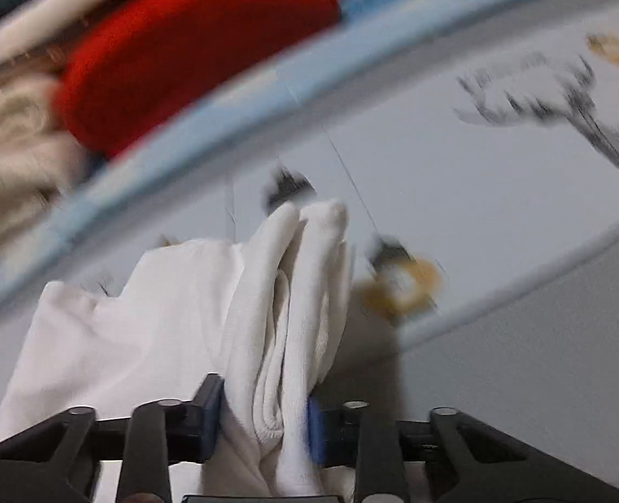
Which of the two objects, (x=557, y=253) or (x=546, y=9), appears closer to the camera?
(x=557, y=253)

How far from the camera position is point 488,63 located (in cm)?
43.6

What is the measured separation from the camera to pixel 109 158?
0.772 meters

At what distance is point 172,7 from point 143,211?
0.360 metres

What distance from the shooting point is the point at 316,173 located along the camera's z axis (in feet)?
1.434

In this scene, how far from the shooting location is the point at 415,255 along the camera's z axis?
30.5cm

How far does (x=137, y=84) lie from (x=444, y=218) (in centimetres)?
61.6

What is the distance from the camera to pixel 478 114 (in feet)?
1.247

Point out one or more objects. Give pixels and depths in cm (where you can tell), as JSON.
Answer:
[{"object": "folded red knit", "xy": [190, 43], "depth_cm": 63.8}, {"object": "small white knit garment", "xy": [267, 317]}, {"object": "grey-and-pale printed bedspread", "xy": [567, 360], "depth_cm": 20.2}]

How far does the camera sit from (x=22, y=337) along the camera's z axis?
523 mm

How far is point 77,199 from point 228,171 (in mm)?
389

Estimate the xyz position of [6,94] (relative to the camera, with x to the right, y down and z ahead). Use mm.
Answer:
(-629, -361, 653)

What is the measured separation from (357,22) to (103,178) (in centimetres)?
57.2

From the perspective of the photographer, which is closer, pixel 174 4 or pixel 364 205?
pixel 364 205

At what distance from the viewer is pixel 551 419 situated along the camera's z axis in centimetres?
18.5

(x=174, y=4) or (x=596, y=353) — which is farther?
(x=174, y=4)

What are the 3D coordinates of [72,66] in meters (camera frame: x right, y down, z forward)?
(-0.463, -0.390, 0.668)

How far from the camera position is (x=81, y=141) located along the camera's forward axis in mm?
715
